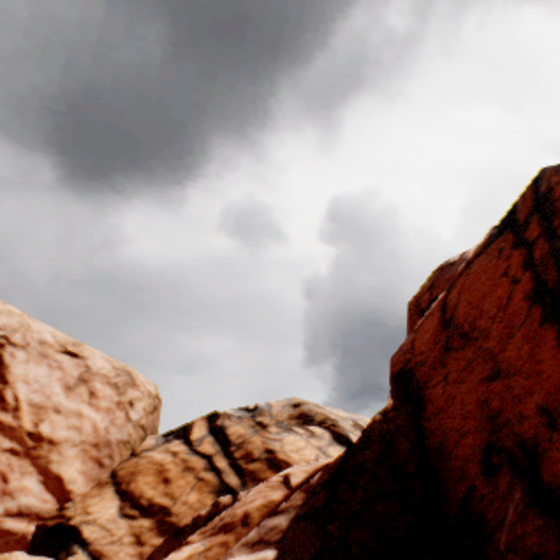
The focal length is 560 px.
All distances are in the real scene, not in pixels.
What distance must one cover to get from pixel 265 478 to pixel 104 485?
33.2ft

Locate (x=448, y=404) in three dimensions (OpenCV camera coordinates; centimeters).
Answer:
(352, 264, 1189)

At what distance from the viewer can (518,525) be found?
9.10 m

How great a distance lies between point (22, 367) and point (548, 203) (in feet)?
110

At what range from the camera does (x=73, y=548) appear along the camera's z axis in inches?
1207

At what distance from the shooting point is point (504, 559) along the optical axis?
9051mm

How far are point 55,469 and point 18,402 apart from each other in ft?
15.6

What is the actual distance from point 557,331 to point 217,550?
9077 mm

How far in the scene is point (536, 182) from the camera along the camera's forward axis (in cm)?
1286

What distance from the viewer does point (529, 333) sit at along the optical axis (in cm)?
1066

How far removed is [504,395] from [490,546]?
8.81 feet

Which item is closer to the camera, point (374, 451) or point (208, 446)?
point (374, 451)

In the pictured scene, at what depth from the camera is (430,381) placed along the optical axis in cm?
1277

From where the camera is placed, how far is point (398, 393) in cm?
1416

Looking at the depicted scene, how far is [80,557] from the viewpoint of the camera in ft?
95.6

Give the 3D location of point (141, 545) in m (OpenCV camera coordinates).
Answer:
(-7.70, 14.74, 30.80)

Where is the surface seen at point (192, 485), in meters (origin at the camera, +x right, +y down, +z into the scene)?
(-5.42, 12.70, 34.36)

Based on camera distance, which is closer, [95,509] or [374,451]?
[374,451]

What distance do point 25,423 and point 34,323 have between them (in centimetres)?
762

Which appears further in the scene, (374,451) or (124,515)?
(124,515)

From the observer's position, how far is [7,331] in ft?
120

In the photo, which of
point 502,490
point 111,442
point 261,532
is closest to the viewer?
point 502,490

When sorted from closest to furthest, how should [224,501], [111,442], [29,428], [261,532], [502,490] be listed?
1. [502,490]
2. [261,532]
3. [224,501]
4. [29,428]
5. [111,442]
